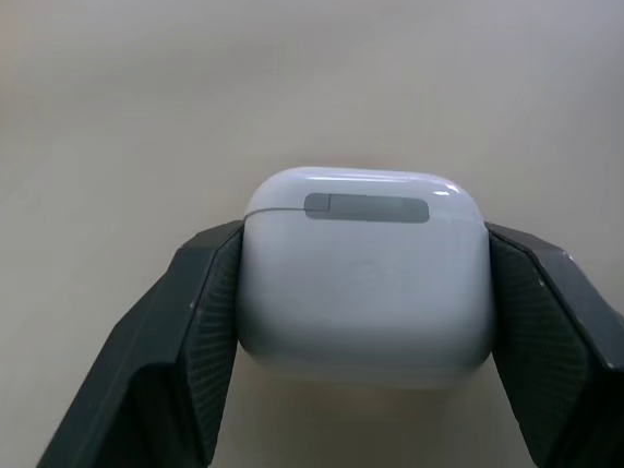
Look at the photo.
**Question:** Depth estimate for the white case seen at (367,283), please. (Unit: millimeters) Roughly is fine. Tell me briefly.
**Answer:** The white case seen at (367,283) sits about 81 mm away.

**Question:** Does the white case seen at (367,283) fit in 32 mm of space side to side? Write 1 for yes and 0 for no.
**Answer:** 0

